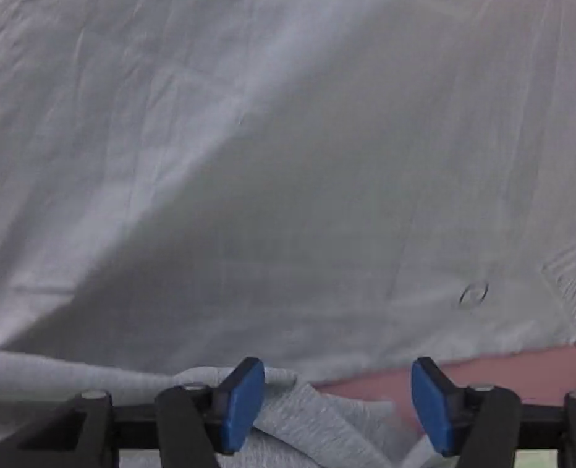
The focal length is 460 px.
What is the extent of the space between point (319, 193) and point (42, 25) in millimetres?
204

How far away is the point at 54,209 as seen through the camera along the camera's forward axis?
273 mm

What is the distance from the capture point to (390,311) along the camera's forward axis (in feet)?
1.12

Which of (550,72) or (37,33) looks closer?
(37,33)

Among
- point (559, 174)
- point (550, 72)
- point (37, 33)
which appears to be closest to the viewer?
point (37, 33)

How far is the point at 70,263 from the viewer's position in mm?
284

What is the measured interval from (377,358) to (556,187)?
0.20 m

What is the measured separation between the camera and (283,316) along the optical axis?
0.34m

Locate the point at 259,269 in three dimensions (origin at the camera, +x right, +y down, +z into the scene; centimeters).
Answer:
(-2.0, 2.4, 31.8)

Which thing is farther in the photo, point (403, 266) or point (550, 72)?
point (403, 266)

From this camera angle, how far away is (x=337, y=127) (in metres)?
0.26

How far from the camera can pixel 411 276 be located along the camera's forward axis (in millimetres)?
333

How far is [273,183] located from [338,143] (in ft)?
0.15

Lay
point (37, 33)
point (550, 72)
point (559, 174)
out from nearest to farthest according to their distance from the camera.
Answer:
1. point (37, 33)
2. point (550, 72)
3. point (559, 174)

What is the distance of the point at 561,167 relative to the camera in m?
0.30

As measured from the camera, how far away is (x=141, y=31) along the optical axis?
0.748ft

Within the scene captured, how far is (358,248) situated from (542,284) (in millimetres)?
173

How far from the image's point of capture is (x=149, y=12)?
8.80 inches

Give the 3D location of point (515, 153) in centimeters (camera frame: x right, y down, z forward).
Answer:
(15.7, -5.8, 29.0)

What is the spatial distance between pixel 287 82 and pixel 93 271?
0.17 metres

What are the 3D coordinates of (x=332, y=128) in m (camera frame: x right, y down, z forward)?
(0.025, -0.062, 0.263)

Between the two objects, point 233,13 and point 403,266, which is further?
point 403,266

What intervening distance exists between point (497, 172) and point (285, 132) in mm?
153
